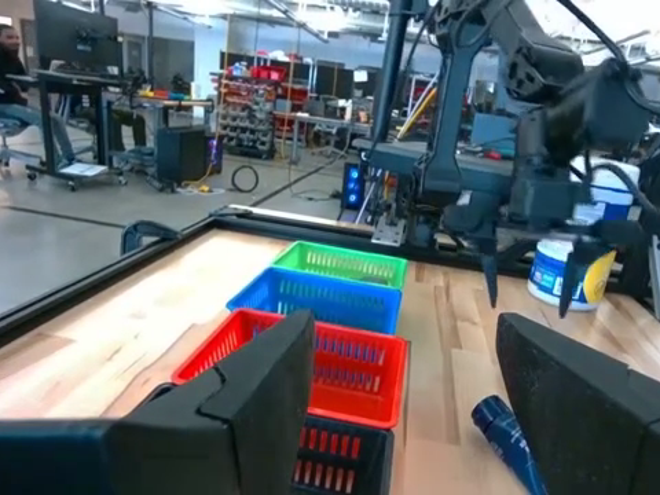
From where the picture was taken, pixel (630, 114) is about 0.34 m away.
The camera's distance to pixel (95, 30) is greater than its distance to pixel (468, 282) by 2.39 m.
The depth of pixel (293, 454) is 0.09 m.
